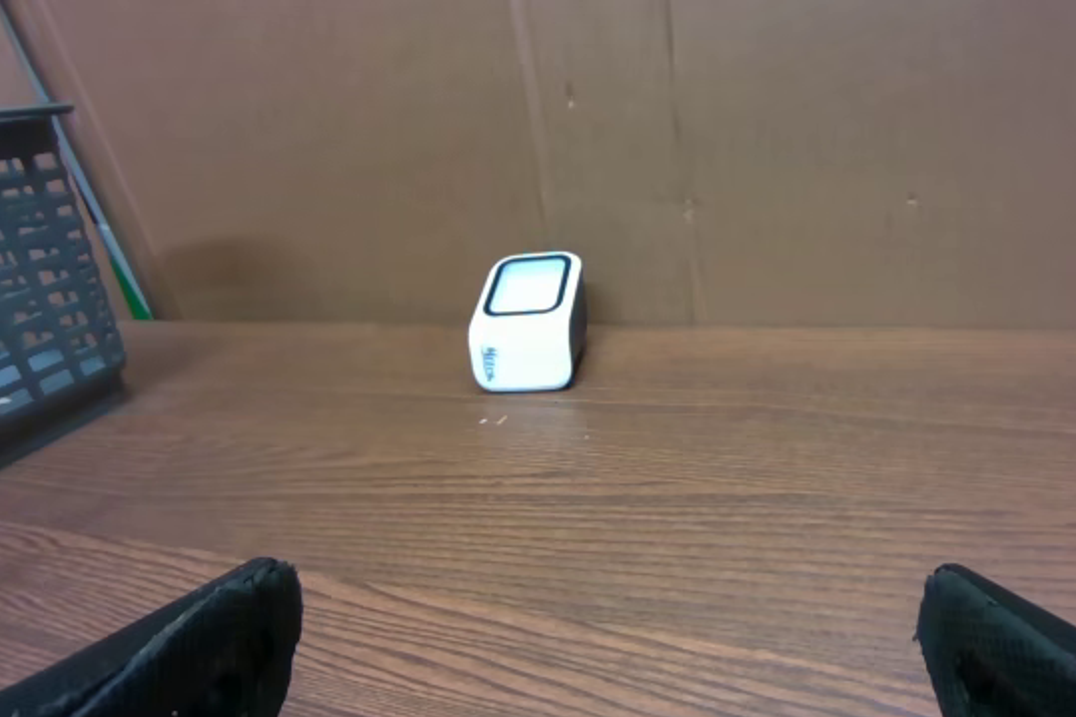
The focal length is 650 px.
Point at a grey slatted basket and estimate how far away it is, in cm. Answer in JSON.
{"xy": [52, 356], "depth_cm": 58.1}
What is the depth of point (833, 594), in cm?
32.4
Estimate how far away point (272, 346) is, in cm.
75.7
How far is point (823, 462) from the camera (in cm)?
42.2
